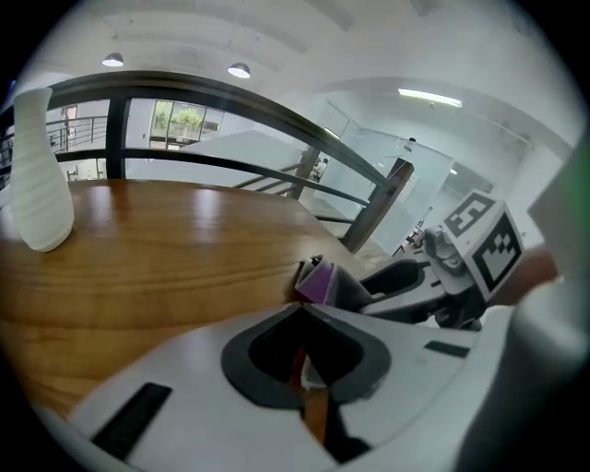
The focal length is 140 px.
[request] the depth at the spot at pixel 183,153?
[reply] 32.5 cm
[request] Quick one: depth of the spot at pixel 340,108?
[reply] 252.7 cm
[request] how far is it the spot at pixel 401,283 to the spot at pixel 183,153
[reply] 61.1 cm
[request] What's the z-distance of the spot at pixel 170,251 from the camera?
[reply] 15.1 cm
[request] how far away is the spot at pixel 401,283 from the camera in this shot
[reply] 16.2 cm
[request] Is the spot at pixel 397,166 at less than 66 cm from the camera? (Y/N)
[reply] N
